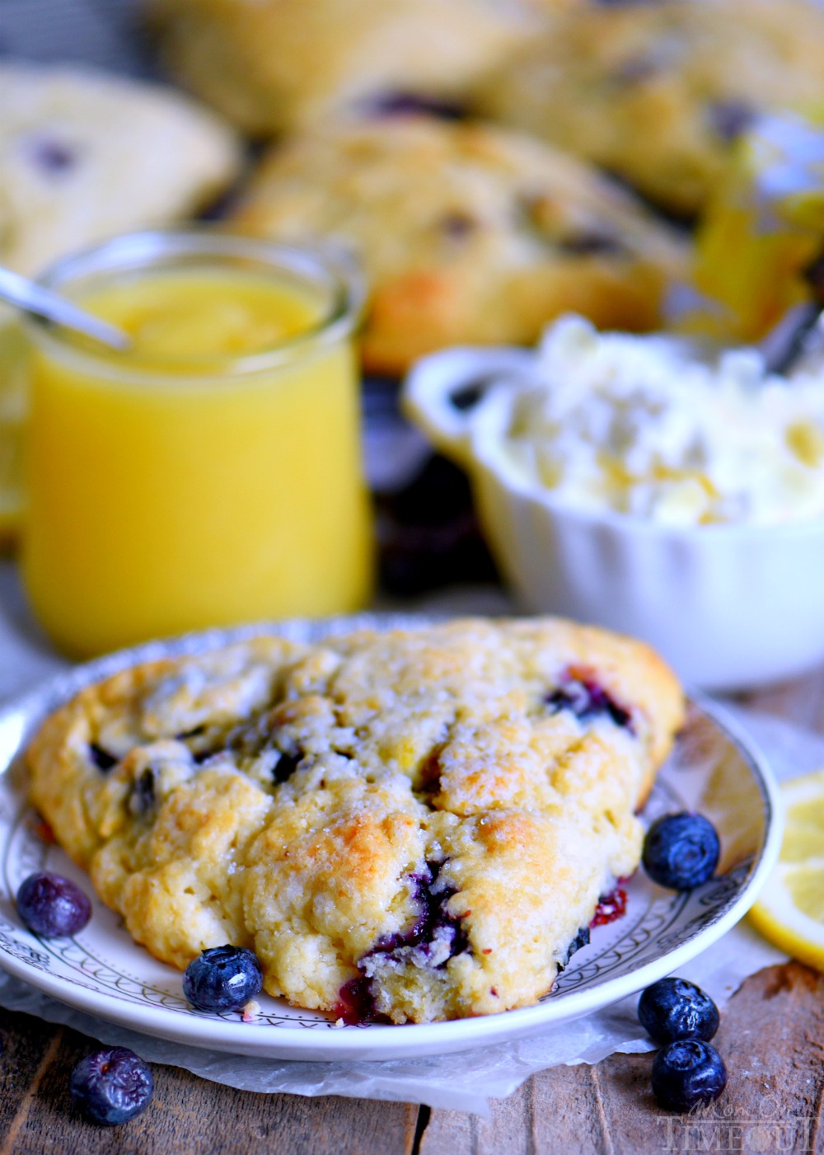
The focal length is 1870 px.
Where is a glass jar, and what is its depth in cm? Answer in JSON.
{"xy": [196, 441], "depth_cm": 39.4}
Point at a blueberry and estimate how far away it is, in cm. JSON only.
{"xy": [111, 1085], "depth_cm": 29.7}
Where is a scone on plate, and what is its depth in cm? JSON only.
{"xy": [369, 807], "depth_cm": 30.8}
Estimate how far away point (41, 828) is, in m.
0.34
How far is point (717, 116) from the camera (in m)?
0.55
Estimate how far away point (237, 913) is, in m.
0.31
